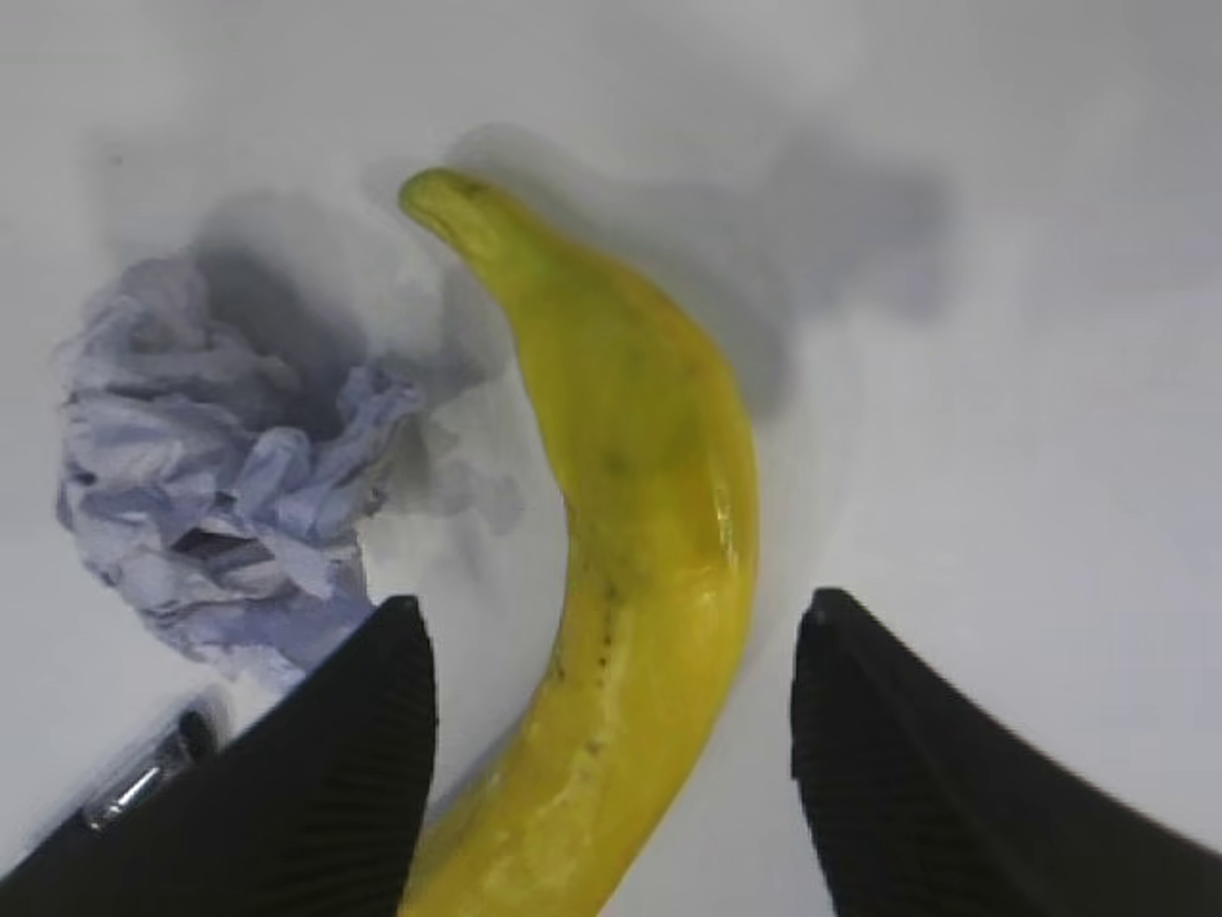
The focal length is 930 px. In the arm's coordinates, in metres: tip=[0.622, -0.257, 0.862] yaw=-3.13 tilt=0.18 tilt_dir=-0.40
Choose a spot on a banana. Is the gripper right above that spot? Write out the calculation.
Banana: pixel (631, 386)
Spot straight below the gripper: (632, 517)
Error right in the image ≈ -0.002 m
Error up in the image ≈ 0.019 m
Image right, in the arm's axes = (cos(yaw), sin(yaw)) = (cos(-3.13), sin(-3.13)) = (-1.000, -0.012)
Image up, in the arm's axes = (-sin(yaw), cos(yaw)) = (0.012, -1.000)
Move = error right × image right + error up × image up = -0.002 × (-1.000, -0.012) + 0.019 × (0.012, -1.000) = (0.002, -0.019) m
New position = tip + move = (0.622, -0.257) + (0.002, -0.019) = (0.624, -0.276) m
Length of the move = √(0.002² + (-0.019)²) = 0.019 m
Lined up (within 0.02 m)? 0.019 < 0.02, so yes
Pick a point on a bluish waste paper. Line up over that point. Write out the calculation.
Bluish waste paper: pixel (205, 507)
Spot straight below the gripper: (632, 517)
Error right in the image ≈ -0.070 m
Error up in the image ≈ -0.002 m
Image right, in the arm's axes = (cos(yaw), sin(yaw)) = (cos(-3.13), sin(-3.13)) = (-1.000, -0.012)
Image up, in the arm's axes = (-sin(yaw), cos(yaw)) = (0.012, -1.000)
Move = error right × image right + error up × image up = -0.070 × (-1.000, -0.012) + (-0.002) × (0.012, -1.000) = (0.070, 0.003) m
New position = tip + move = (0.622, -0.257) + (0.070, 0.003) = (0.692, -0.254) m
Length of the move = √(0.070² + 0.003²) = 0.070 m
Lined up already (within 0.02 m)? 0.070 ≥ 0.02, so no
